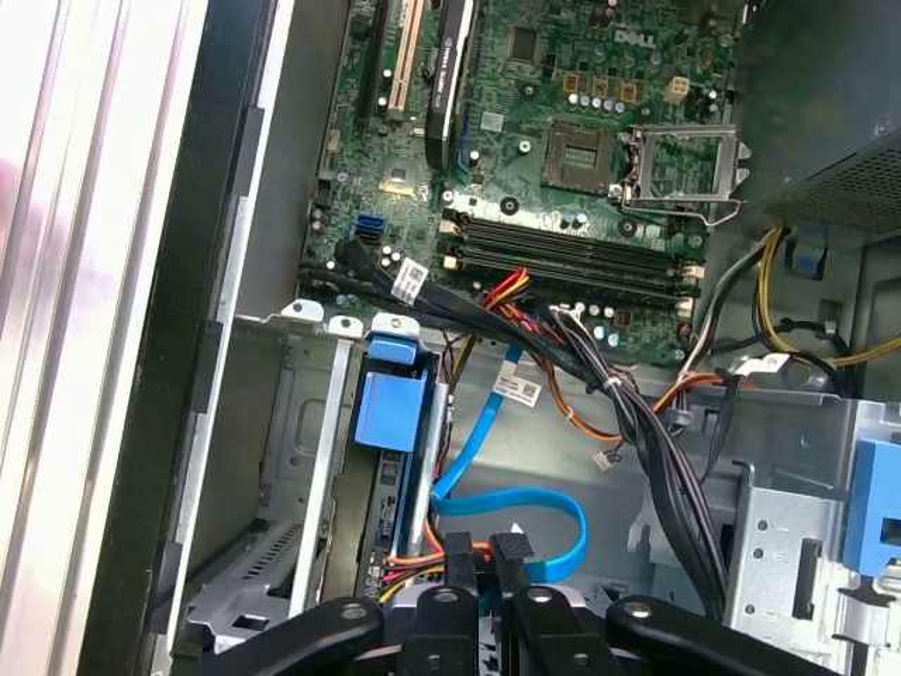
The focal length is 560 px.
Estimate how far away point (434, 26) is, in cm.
34.9
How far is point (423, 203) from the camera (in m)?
0.347
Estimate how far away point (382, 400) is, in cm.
20.3
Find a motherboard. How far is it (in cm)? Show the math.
Pixel: (545, 137)
Endpoints: (333, 111), (729, 190)
Apparent span = sqrt((729 - 333)^2 + (190 - 111)^2) = 404 px
True span ≈ 24.5 cm
Depth = focal length * true span / apparent span = 560 * 24.5 / 404 = 34.0 cm
